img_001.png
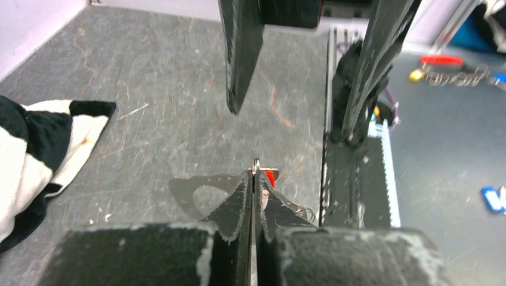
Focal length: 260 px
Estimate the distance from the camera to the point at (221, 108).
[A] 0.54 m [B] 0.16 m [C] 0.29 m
A
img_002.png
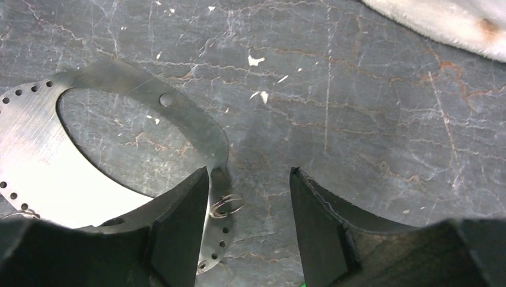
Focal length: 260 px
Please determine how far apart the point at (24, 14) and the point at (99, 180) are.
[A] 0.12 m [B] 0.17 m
A
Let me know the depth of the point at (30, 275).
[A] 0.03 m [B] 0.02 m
A
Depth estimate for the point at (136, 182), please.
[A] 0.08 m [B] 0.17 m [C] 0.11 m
B
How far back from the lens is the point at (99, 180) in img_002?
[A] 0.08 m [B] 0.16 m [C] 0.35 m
B
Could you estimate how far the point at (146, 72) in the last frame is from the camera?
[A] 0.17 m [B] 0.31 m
A
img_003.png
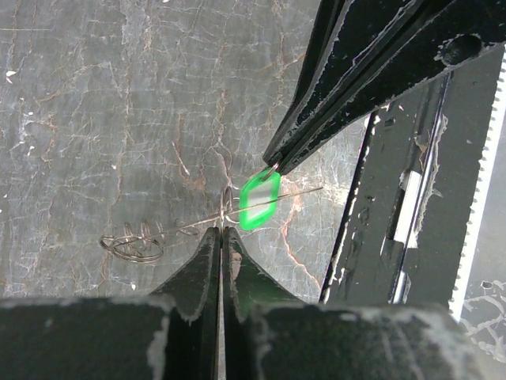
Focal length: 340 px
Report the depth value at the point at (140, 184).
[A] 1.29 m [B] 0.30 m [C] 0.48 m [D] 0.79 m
B
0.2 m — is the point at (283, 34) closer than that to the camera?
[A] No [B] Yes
A
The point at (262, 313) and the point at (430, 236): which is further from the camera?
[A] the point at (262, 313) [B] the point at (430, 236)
B
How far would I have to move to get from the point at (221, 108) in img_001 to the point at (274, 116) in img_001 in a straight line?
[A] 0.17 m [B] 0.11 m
B
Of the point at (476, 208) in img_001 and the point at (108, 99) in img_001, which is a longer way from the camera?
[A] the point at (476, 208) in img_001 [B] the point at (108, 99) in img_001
B
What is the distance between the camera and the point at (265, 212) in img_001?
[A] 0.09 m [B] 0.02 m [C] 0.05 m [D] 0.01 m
A
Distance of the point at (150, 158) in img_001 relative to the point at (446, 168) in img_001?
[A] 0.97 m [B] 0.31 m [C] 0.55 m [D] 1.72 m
C
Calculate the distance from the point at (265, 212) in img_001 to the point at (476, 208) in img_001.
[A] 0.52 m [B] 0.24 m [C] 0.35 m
A
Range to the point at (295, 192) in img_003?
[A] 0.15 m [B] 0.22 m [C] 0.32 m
C
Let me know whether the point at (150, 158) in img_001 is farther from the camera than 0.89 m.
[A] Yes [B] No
B
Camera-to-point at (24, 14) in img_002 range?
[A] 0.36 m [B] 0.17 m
B
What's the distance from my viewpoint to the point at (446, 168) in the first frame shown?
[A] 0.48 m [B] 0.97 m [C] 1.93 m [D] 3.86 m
A
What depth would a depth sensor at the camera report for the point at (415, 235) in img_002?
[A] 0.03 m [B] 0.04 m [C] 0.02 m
B
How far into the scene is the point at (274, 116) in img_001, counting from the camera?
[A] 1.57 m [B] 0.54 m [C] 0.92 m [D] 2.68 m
B
